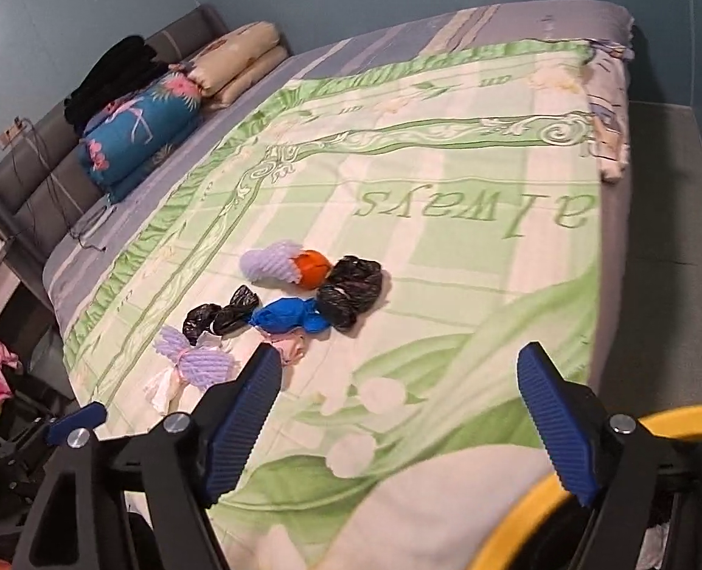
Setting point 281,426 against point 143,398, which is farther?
point 143,398

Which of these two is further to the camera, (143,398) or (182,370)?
(143,398)

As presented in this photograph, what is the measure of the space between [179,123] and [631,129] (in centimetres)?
191.9

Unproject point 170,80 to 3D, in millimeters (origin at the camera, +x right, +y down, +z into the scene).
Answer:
(-877, -908, 1405)

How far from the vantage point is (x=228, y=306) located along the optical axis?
0.511 meters

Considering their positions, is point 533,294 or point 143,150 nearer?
point 533,294

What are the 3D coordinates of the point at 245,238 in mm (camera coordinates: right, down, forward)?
(-198, -84, 676)

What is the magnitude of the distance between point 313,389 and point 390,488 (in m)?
0.142

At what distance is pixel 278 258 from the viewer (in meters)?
0.455

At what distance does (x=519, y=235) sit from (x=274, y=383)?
351 mm

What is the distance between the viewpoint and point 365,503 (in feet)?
0.937

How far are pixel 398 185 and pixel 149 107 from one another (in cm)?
139.7

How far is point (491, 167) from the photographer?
0.471 m

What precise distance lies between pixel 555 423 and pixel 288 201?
2.129 feet

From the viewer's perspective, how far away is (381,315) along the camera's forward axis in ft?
1.359

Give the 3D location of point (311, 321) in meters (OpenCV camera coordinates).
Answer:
(-0.047, 0.043, 0.439)

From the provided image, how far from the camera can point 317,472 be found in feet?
1.061

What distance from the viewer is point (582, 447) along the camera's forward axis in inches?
2.69

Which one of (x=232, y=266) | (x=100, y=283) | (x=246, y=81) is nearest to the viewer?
(x=232, y=266)

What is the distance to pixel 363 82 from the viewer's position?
33.94 inches

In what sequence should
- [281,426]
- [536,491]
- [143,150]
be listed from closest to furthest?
[536,491] < [281,426] < [143,150]

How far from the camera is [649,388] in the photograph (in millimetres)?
571

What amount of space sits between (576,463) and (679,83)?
5.513 ft
